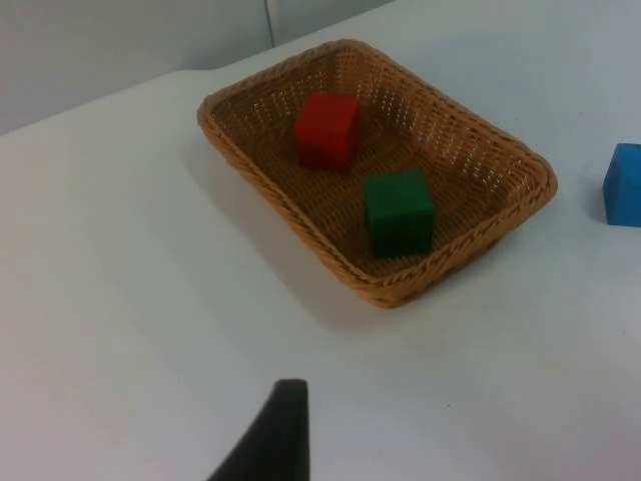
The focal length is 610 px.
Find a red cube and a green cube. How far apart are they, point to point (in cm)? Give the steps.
Red cube: pixel (328, 124), depth: about 54.5 cm
Green cube: pixel (399, 204), depth: about 47.5 cm
Difference in the image plane: about 9.4 cm
Depth difference = 54.5 - 47.5 = 7.0 cm
Total distance = sqrt(difference in the image plane^2 + depth difference^2) = sqrt(9.4^2 + 7.0^2) = 11.7 cm
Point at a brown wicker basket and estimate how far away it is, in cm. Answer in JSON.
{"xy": [488, 182], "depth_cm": 52.9}
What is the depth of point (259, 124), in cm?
61.2
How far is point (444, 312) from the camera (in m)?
0.480
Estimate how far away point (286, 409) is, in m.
0.101
